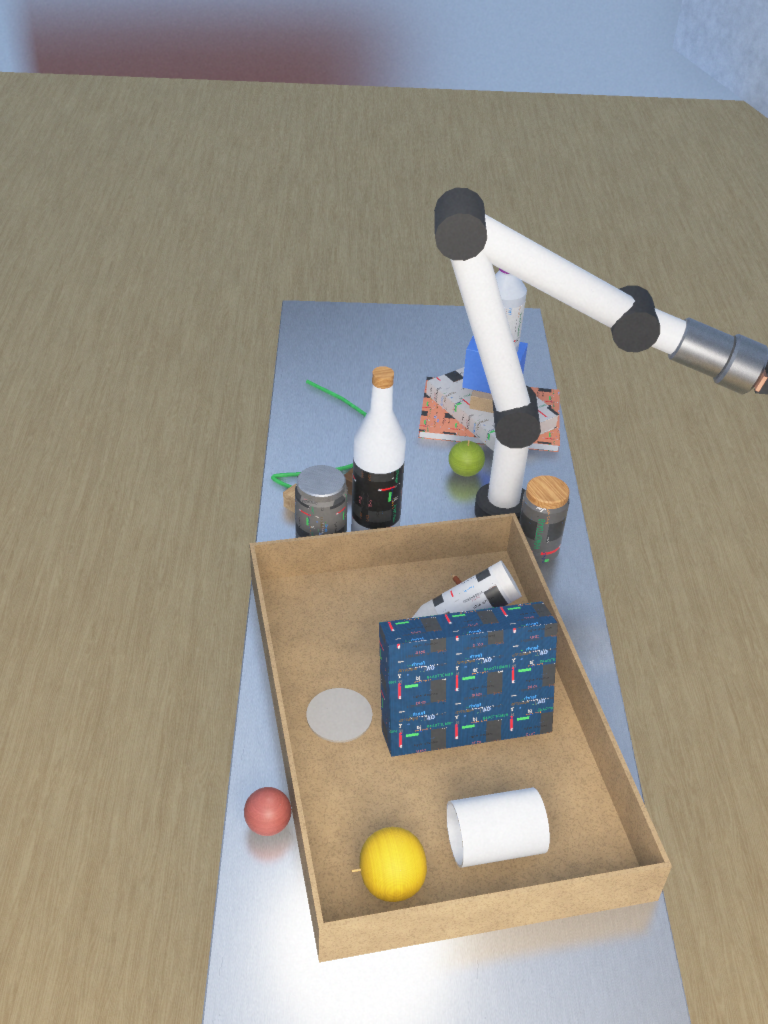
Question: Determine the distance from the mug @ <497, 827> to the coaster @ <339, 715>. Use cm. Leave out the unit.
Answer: 29

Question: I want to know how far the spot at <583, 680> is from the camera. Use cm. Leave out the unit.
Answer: 146

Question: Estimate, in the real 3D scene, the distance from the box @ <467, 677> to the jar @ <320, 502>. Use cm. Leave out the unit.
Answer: 38

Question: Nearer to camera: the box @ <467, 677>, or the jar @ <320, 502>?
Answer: box

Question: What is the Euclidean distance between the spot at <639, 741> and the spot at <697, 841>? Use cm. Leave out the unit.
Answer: 28

